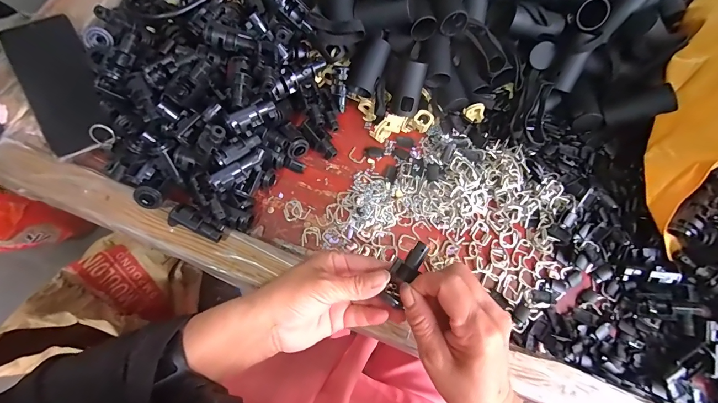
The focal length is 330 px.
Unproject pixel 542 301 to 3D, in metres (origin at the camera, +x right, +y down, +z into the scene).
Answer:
(0.196, 0.107, 0.360)

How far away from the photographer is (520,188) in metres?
0.391

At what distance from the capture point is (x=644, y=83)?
0.367 m

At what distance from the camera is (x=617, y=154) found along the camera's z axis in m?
0.399

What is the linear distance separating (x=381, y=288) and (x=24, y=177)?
0.400m

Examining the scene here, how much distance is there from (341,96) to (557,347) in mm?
359

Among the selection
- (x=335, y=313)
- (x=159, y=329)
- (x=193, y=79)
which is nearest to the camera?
(x=159, y=329)

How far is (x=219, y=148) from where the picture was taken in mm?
326

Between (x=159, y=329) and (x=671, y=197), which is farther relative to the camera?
(x=671, y=197)

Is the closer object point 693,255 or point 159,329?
point 159,329

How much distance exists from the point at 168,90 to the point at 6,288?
48.25 inches

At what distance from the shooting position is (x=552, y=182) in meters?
0.390

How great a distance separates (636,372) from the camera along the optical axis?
337 mm

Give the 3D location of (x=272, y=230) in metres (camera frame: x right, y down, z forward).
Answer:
(-0.097, 0.033, 0.372)

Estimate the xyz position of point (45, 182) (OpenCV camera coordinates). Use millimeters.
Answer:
(-334, -21, 350)

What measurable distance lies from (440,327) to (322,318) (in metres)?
0.094

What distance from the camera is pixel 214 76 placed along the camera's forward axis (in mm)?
350

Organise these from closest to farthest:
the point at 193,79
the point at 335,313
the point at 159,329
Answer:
the point at 159,329, the point at 335,313, the point at 193,79

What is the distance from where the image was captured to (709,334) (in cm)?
33.8

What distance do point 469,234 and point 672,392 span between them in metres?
0.239

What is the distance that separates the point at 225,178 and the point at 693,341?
496 millimetres

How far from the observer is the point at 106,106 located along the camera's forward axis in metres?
0.361
